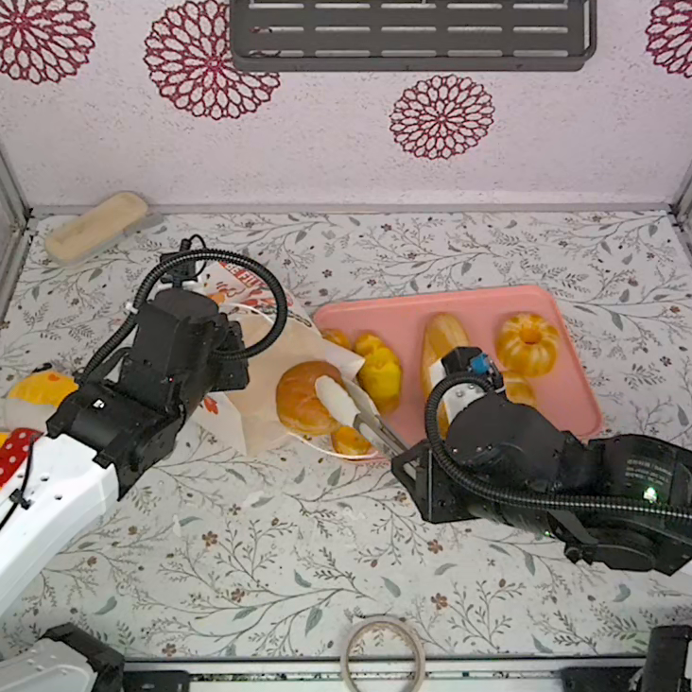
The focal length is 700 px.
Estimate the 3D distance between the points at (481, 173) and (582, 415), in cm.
46.1
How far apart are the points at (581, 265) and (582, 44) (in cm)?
37.8
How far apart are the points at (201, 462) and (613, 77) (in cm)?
84.1
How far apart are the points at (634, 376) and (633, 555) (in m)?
0.63
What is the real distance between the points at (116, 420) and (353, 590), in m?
0.44
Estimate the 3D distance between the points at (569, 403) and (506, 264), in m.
0.27
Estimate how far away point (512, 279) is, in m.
1.16
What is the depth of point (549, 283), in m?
1.14
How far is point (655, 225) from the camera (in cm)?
123.1
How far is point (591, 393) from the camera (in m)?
1.01
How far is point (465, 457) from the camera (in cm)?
49.2
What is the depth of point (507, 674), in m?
0.79
